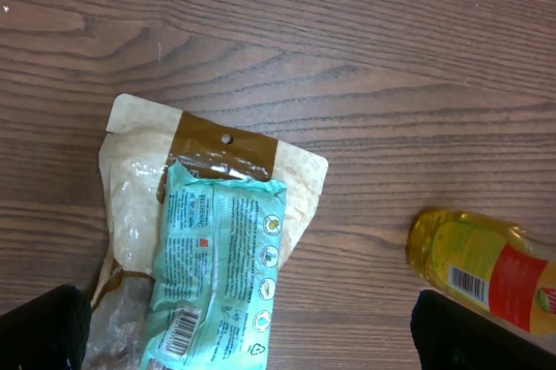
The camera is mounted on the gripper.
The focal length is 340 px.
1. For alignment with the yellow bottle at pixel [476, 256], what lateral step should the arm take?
5.9 inches to the right
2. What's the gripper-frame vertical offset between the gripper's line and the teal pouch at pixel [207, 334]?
3.6 inches down
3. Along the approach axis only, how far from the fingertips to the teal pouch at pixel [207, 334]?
2.7 inches
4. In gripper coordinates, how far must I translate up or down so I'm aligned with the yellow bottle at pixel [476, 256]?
2.5 inches down
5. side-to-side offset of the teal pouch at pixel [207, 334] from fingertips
0.9 inches to the left
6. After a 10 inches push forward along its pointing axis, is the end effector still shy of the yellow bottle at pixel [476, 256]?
No
